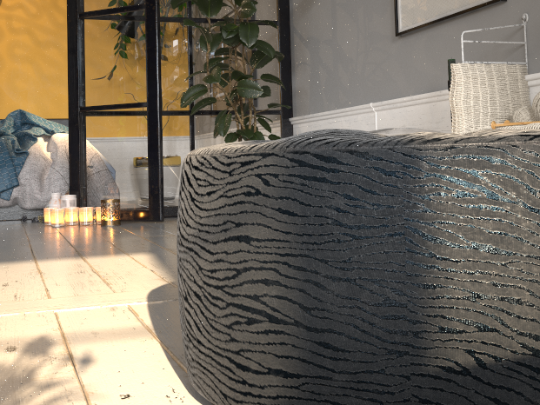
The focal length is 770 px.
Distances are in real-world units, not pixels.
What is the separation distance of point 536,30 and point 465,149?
2065 mm

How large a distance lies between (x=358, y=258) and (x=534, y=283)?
0.18 m

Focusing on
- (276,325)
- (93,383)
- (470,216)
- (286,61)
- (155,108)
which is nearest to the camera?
(470,216)

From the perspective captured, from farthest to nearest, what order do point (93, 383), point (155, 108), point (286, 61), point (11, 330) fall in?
point (286, 61), point (155, 108), point (11, 330), point (93, 383)

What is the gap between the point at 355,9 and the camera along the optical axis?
13.1ft

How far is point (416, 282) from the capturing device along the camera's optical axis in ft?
2.61

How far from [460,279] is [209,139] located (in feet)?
13.3

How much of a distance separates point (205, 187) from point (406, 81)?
2716 millimetres

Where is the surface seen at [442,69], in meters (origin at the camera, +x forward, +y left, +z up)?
(3.23, -0.73, 0.57)

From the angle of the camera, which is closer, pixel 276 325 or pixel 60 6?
pixel 276 325

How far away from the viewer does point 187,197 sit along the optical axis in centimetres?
102

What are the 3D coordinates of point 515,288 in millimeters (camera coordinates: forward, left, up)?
(787, -247, -85)

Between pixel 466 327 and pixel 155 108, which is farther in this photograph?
pixel 155 108

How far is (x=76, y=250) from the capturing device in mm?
2995

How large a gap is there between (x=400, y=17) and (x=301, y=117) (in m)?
1.34

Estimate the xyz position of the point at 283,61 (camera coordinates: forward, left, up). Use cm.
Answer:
(490, -8, 91)

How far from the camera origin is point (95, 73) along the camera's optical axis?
4.42 meters

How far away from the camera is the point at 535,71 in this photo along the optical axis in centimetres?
267

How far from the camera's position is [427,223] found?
0.79 meters

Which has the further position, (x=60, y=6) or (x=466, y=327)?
(x=60, y=6)

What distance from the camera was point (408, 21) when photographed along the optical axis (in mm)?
3431

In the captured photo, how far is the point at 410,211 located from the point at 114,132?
3748 mm

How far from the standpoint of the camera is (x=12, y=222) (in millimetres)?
4758
